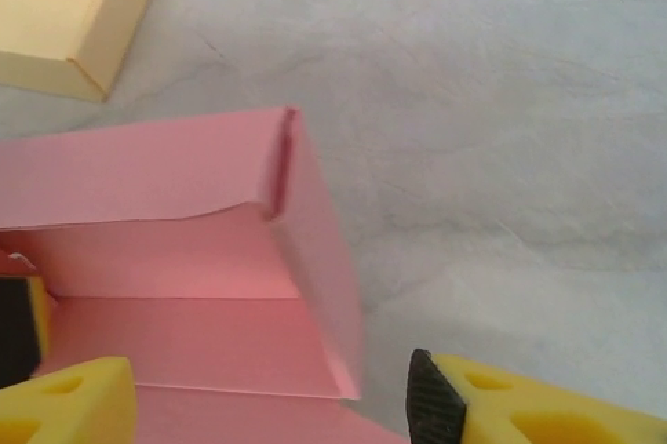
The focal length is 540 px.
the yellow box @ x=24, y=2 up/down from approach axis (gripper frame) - 0.025 m up
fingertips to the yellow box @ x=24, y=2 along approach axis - 0.273 m
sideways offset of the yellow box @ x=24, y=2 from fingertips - 0.149 m left
